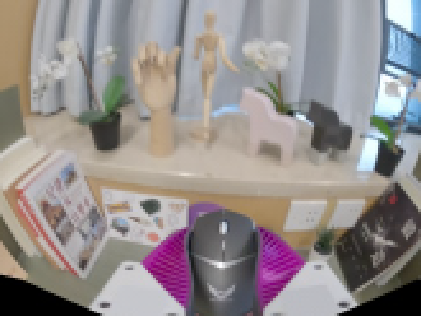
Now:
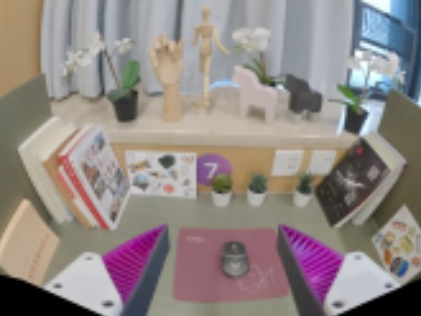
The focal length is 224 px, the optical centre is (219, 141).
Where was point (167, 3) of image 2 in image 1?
[167, 10]
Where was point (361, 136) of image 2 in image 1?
[395, 180]
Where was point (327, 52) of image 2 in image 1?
[354, 76]
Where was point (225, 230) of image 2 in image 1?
hidden
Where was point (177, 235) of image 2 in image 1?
hidden
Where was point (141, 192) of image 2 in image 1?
[121, 237]
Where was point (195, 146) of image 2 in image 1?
[186, 191]
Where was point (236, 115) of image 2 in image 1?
[243, 153]
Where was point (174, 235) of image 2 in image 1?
hidden
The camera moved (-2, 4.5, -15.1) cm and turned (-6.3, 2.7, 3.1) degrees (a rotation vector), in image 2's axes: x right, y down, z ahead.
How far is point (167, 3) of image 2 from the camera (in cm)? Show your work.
In image 1: (167, 10)
Lens distortion: too large to triangulate
Estimated depth ≈ 69.6 cm
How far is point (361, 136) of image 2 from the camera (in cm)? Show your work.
In image 1: (395, 180)
Lens distortion: too large to triangulate
Estimated depth ≈ 61.2 cm
